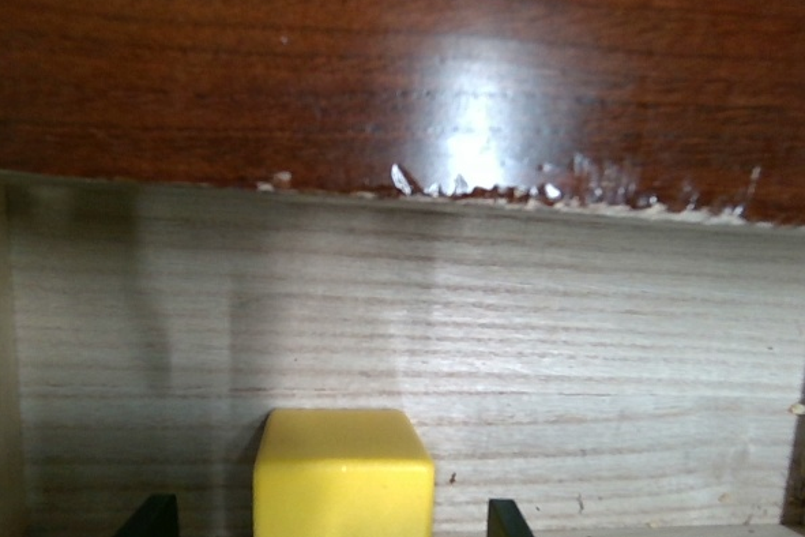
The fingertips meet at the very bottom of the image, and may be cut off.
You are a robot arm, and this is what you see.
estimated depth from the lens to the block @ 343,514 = 143 millimeters
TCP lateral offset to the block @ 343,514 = Right by 3 millimeters
